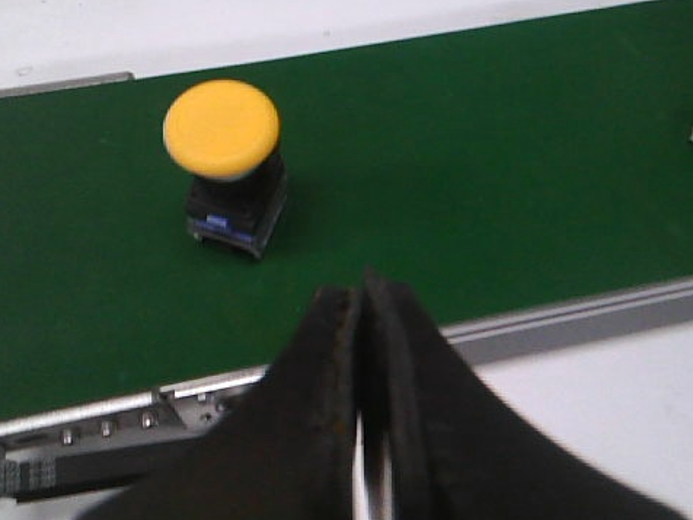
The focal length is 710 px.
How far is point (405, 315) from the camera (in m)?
0.106
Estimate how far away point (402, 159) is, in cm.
31.9
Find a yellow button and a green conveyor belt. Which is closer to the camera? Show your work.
Yellow button: at (222, 121), depth ≈ 23.8 cm
Green conveyor belt: at (510, 165), depth ≈ 31.9 cm
Depths: 23.8 < 31.9
Closer: yellow button
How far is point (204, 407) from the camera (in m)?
0.280
